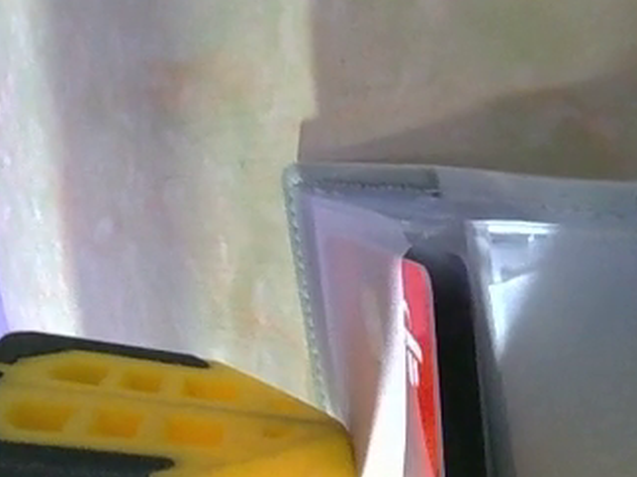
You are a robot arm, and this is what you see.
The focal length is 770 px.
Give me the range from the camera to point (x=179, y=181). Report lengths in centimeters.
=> Around 21.8 cm.
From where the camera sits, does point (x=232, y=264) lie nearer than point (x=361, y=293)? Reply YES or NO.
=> NO.
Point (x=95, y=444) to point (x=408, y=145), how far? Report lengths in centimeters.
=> Around 6.8 cm.
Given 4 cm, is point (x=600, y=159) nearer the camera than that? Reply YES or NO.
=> NO.
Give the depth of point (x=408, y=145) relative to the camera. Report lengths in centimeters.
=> Around 12.4 cm.
